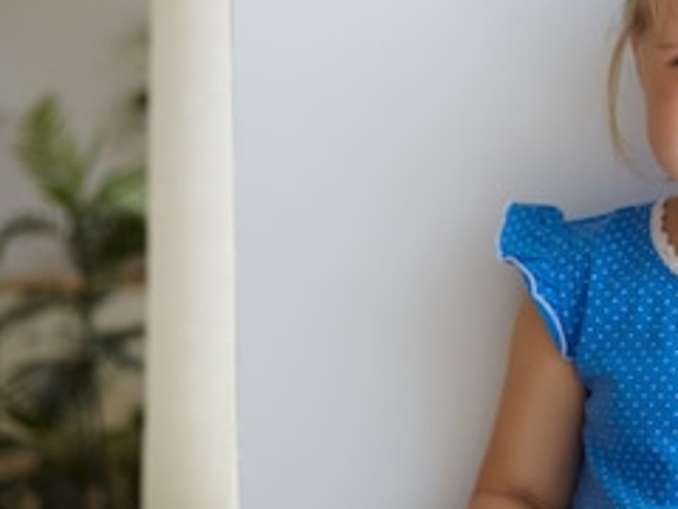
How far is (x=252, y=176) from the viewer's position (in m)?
1.44

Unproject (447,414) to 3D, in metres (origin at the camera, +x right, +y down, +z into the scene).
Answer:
(0.09, 0.13, 1.44)

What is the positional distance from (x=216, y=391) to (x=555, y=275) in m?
1.14

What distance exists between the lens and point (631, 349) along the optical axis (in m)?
1.30

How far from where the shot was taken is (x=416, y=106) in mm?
1431

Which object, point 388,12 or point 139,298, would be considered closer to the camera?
point 388,12

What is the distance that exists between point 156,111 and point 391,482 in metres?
1.23

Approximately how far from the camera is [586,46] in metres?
1.42

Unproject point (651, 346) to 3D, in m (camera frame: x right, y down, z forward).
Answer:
(0.22, 0.07, 1.29)

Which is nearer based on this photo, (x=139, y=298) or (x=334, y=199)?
(x=334, y=199)

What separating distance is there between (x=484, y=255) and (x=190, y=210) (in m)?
1.09

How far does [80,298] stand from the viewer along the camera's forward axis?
4669 millimetres

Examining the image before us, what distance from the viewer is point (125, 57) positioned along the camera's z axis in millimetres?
8885

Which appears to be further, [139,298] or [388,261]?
[139,298]

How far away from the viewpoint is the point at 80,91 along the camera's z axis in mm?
8986

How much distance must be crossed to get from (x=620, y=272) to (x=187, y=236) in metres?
1.22

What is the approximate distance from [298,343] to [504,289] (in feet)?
0.55

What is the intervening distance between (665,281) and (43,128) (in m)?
3.64

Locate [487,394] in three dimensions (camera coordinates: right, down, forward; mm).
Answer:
(117, 110, 1434)

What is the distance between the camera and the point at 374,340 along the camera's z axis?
1441 mm

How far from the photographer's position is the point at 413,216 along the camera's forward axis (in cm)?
143
